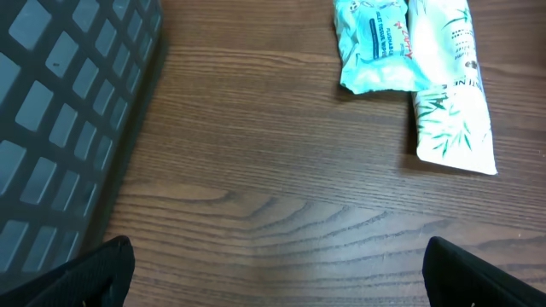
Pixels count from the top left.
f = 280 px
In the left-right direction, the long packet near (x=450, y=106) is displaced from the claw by 14.3 centimetres to the right.
